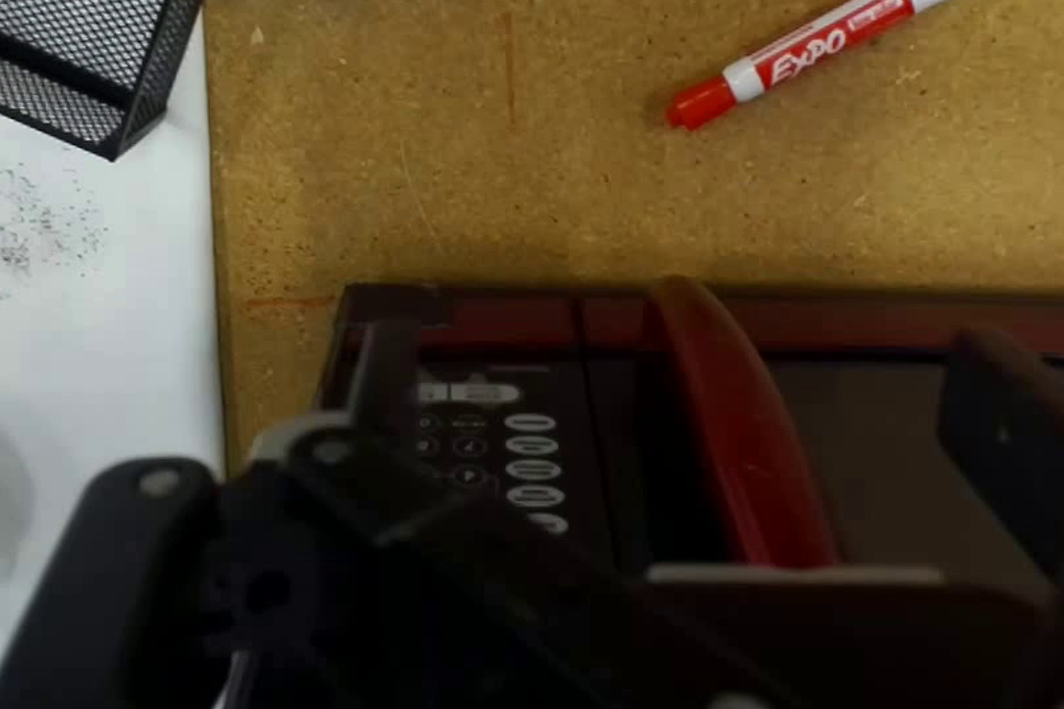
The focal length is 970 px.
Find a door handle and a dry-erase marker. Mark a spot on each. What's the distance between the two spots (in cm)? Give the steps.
Door handle: at (737, 432), depth ≈ 26.4 cm
Dry-erase marker: at (809, 45), depth ≈ 38.9 cm
Gap across the image ≈ 14.3 cm
Depth gap = 38.9 − 26.4 = 12.5 cm
Straight-line distance = √(gap across the image² + depth gap²) = √(14.3² + 12.5²) = 19.0 cm
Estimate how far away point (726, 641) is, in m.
0.09
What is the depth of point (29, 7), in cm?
39.6
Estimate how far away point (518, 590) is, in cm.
8.6
